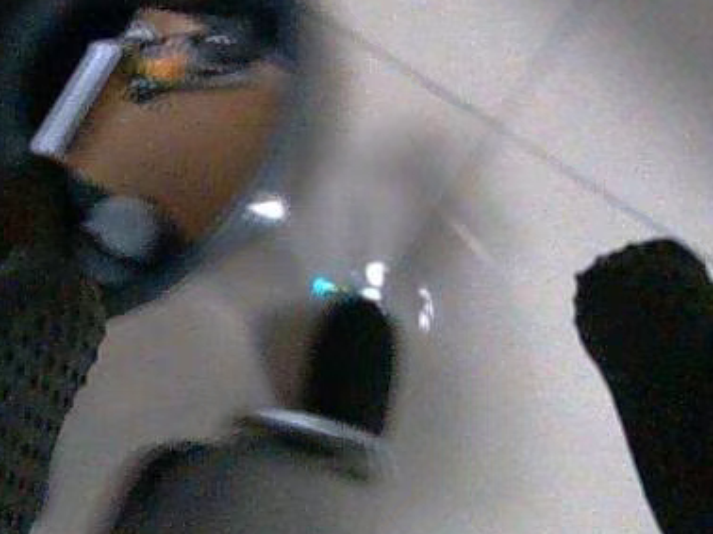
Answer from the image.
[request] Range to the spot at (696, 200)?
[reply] about 574 mm
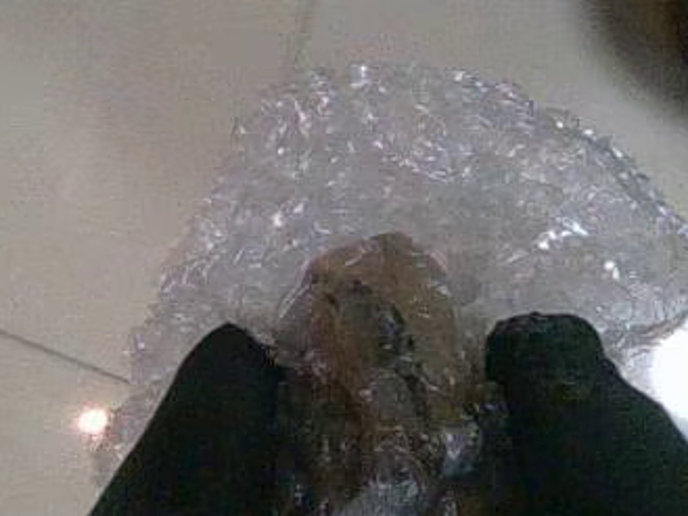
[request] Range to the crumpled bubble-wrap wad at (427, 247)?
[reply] about 111 mm
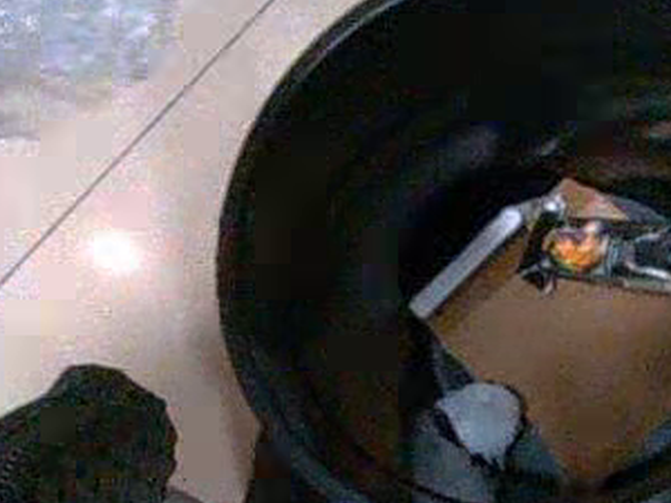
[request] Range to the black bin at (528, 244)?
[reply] about 546 mm
